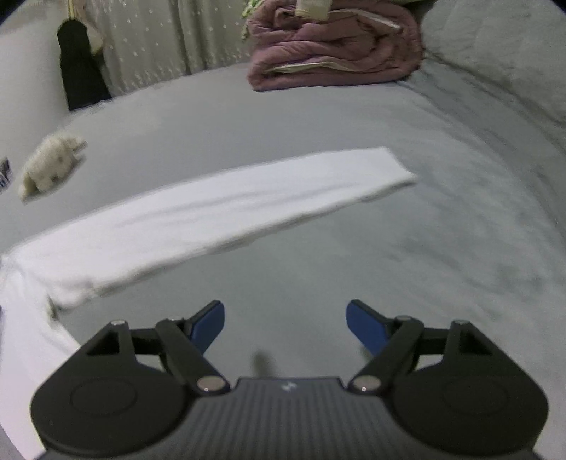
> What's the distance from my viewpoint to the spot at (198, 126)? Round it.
Around 52 centimeters.
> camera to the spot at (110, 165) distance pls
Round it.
Around 47 centimeters.
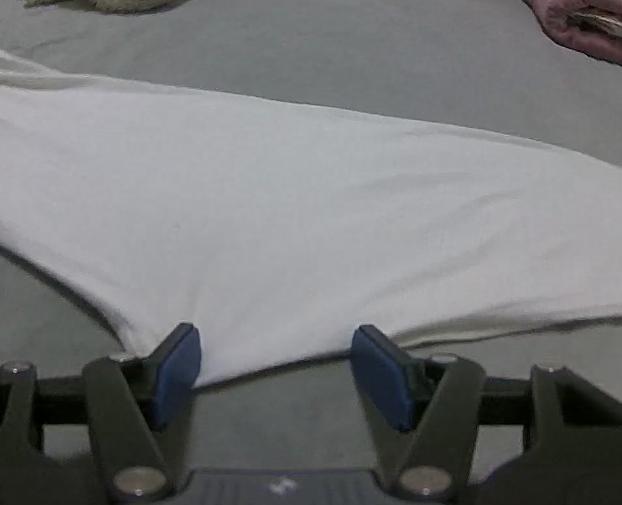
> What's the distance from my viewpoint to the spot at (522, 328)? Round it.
Around 19 centimeters.
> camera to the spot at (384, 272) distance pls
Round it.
Around 19 centimeters.
